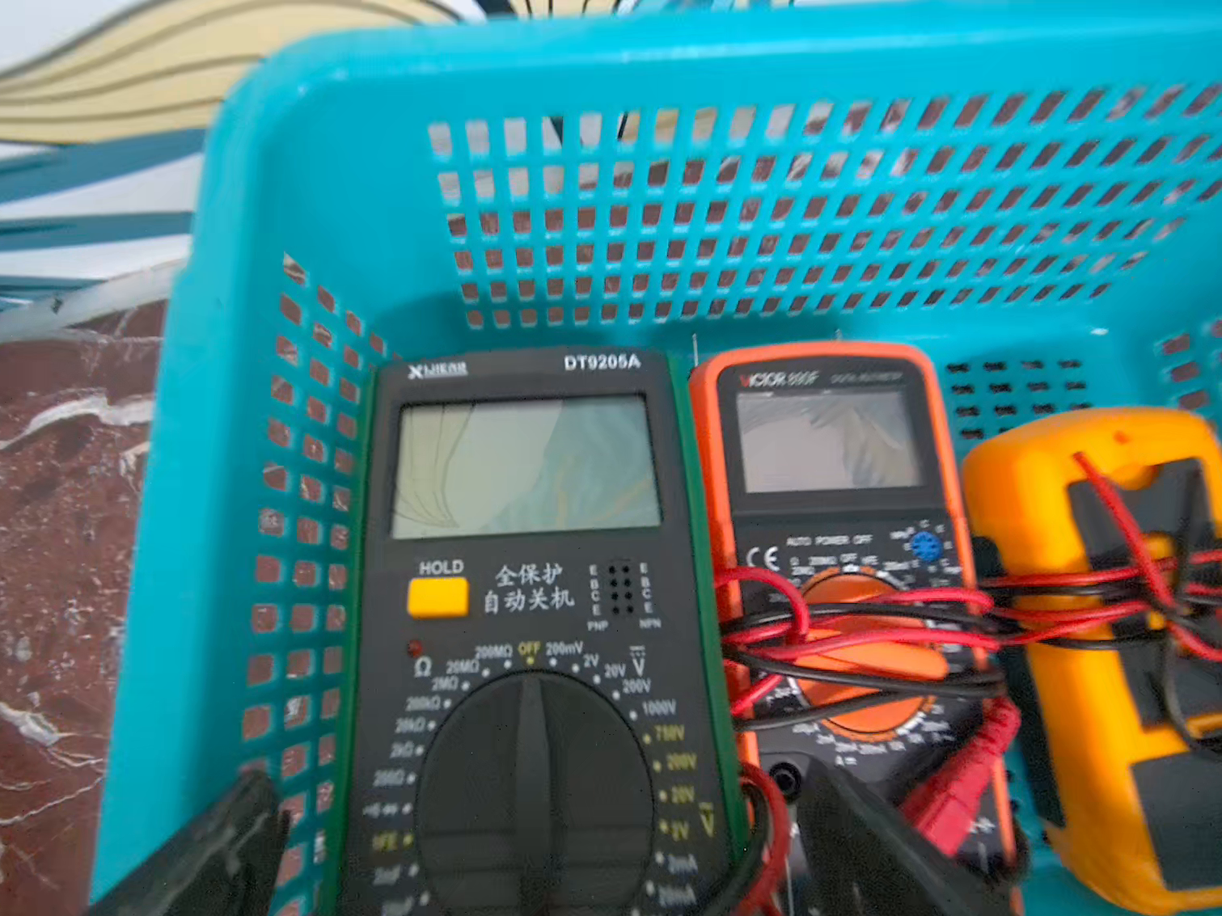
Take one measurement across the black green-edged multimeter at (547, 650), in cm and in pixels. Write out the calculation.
Real size ≈ 7.6 cm
Edges: (352, 646), (718, 654)
Size in pixels = sqrt((718 - 352)^2 + (654 - 646)^2) = 366 px
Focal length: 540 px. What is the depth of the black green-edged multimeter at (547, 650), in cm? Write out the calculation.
Distance from the camera = focal length * real size / size in pixels = 540 * 7.6 / 366 = 11.2 cm
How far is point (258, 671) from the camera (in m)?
0.124
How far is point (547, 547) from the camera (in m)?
0.122
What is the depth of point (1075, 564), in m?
0.167
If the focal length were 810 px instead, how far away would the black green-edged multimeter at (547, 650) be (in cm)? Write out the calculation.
Distance from the camera = focal length * real size / size in pixels = 810 * 7.6 / 366 = 16.8 cm
